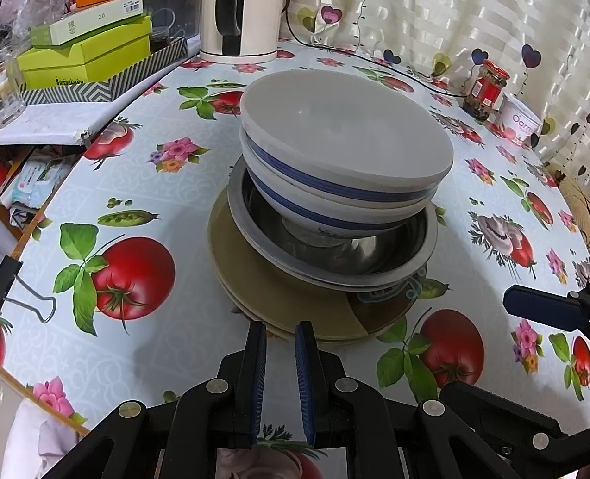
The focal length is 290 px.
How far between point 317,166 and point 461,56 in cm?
67.0

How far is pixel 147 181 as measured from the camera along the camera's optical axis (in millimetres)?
229

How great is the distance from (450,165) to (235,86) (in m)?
0.34

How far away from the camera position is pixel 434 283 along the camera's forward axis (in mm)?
212

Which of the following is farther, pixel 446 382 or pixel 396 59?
pixel 396 59

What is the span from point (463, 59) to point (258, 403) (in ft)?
2.44

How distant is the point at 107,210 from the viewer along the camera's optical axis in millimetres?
205

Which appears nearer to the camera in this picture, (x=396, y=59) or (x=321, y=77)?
(x=321, y=77)

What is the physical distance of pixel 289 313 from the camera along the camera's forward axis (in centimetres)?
14.7

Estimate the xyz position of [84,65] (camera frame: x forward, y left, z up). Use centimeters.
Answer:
(26.6, 29.2, 25.8)

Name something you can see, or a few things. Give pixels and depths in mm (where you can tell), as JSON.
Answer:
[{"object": "red-labelled jar", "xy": [486, 89], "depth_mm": 426}, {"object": "steel bowl", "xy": [373, 263], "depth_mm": 180}, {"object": "black binder clip", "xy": [9, 281]}, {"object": "cloth", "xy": [132, 351], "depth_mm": 147}, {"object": "white tub", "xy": [521, 121]}]

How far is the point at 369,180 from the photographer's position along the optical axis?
0.10m

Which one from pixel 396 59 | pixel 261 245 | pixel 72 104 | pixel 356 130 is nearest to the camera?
pixel 261 245

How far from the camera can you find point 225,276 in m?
0.15

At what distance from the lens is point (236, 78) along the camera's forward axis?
371 mm

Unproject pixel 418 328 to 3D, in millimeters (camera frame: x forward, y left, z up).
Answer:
(187, -91, -63)

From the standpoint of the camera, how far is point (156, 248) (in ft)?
0.63

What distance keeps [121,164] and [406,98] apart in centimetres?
25.6
